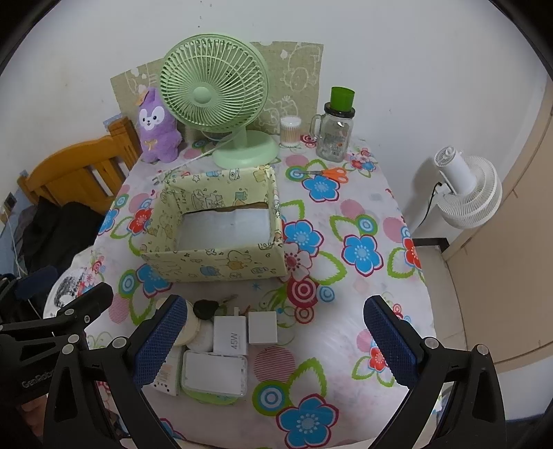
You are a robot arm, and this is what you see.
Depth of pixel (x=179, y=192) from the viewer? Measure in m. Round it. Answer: 0.36 metres
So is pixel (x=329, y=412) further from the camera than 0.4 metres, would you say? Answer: No
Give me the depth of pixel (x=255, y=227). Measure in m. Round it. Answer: 0.39 metres
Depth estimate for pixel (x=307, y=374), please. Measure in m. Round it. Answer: 0.25 metres
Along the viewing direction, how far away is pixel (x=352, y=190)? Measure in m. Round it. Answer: 0.45 metres
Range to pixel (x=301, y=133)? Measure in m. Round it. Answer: 0.58 metres
